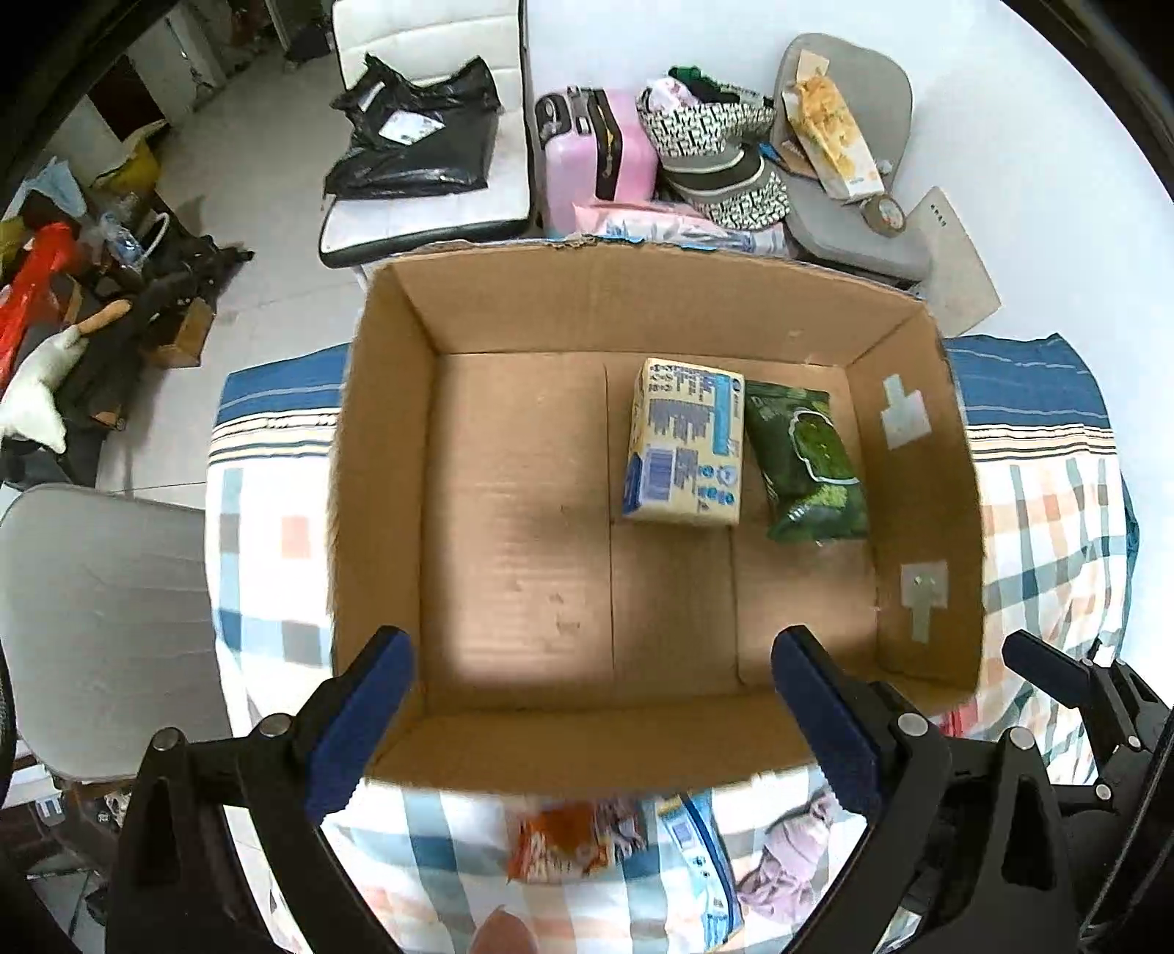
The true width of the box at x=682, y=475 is 6.3 cm.
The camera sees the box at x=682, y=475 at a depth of 23.6 cm.
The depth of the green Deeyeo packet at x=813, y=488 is 22.8 cm.
